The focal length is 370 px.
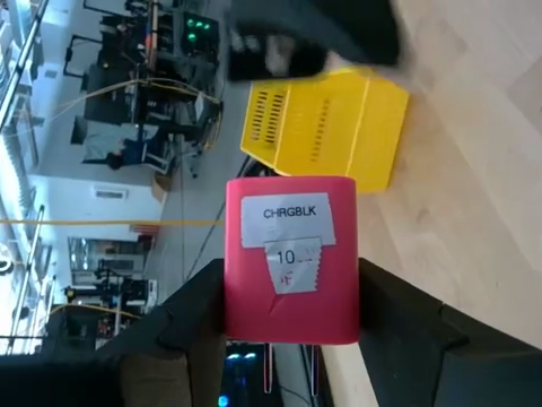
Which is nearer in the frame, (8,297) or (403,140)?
(403,140)

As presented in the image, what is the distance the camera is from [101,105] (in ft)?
13.733

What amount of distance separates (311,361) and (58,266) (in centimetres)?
464.9

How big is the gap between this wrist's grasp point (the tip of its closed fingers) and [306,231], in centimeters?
2.7

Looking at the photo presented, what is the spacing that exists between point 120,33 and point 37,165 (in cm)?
184.5

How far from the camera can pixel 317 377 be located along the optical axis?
1.330 feet

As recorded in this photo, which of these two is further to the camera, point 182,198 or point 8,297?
point 182,198

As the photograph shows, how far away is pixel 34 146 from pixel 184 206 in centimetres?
204.3

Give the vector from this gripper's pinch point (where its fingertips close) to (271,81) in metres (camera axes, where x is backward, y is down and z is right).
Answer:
(-0.093, -0.087, -0.004)

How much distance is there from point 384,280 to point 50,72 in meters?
5.053

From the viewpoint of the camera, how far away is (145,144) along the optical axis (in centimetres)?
464.1

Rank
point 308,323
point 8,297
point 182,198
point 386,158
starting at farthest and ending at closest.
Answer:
point 182,198 > point 8,297 > point 386,158 > point 308,323

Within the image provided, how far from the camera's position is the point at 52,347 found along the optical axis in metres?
2.652

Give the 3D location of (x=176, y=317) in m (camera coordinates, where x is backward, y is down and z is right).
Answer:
(-0.069, 0.022, -0.018)

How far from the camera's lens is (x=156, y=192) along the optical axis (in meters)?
5.108

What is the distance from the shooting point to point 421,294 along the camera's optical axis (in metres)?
0.081

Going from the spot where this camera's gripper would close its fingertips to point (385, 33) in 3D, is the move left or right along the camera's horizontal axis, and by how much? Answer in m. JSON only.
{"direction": "right", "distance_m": 0.031}

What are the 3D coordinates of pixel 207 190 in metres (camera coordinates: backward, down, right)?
(-4.515, -0.160, -0.797)

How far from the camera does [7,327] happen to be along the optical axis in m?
3.541

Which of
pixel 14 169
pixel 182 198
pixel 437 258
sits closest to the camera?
pixel 437 258

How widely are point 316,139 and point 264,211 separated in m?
0.372

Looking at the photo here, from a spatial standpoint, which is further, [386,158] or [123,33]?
[123,33]

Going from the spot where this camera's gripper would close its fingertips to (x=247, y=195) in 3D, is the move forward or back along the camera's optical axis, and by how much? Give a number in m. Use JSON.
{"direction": "back", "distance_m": 0.021}

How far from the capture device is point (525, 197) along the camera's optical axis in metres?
0.233

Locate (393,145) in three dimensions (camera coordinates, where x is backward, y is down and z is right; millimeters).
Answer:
(-331, -52, 108)

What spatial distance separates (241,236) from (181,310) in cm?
2.3

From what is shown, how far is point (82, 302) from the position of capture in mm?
2981
